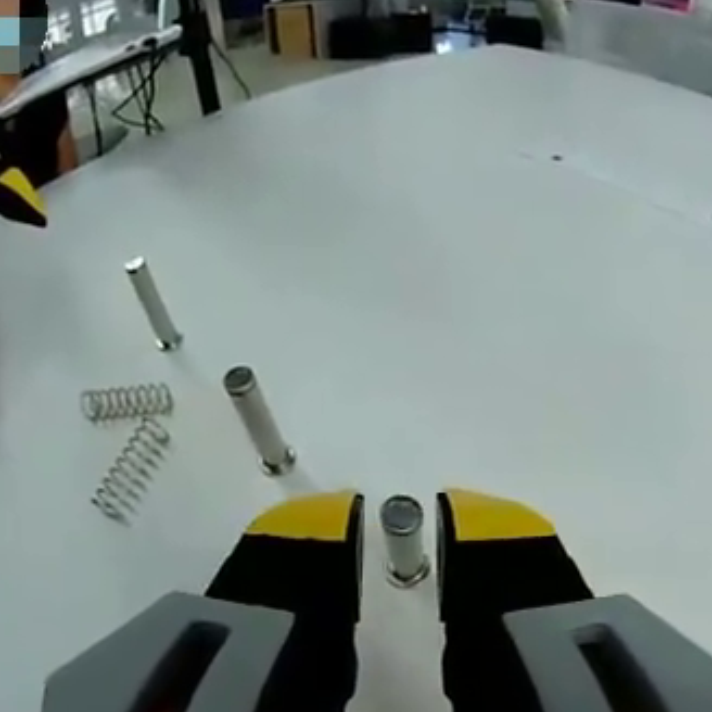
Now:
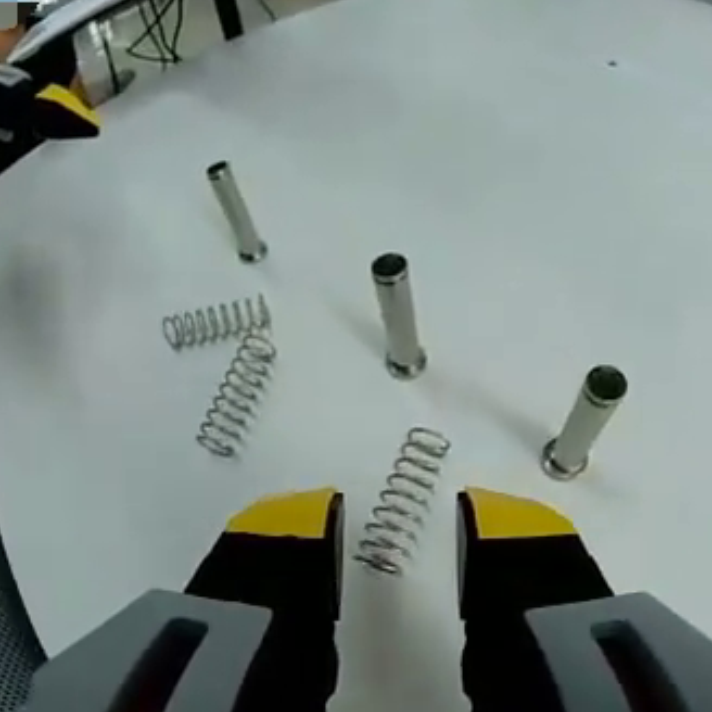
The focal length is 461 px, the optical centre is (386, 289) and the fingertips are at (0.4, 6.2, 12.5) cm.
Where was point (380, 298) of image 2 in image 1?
[236, 406]
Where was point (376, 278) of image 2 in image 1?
[229, 388]
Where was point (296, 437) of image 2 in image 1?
[180, 512]
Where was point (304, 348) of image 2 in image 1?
[198, 435]
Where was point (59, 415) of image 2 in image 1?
out of view
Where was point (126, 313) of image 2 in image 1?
[55, 383]
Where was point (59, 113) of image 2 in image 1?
[14, 200]
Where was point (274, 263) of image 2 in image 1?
[187, 353]
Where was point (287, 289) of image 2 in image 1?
[194, 378]
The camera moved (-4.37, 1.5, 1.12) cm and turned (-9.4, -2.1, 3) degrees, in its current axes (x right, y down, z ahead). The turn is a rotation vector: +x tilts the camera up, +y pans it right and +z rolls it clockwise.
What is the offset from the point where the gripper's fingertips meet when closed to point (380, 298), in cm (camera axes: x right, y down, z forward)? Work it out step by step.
In image 1: (236, 406)
Lens distortion: too large to triangulate
Depth by eye ~ 14.8 cm
Right of the camera = (x - centre x) * depth / focal length = (380 - 386) * 14.8 / 461 = -0.2 cm
Down from the camera = (y - centre y) * depth / focal length = (298 - 289) * 14.8 / 461 = 0.3 cm
From the fingertips = (right, down, depth) - fingertips = (-0.2, 0.3, 14.8) - (0.4, 6.2, 12.5) = (-0.6, -5.9, 2.3) cm
Would the fingertips close on that exact spot? no
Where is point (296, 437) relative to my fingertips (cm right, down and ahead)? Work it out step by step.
In image 1: (180, 512)
Lens distortion: too large to triangulate
Depth by eye ~ 16.6 cm
Right of the camera ~ -3.4 cm
Down from the camera ~ 5.6 cm
From the fingertips = (right, down, depth) - fingertips = (-3.4, 5.6, 16.6) - (0.4, 6.2, 12.5) = (-3.8, -0.6, 4.1) cm
Would the fingertips close on that exact spot? no
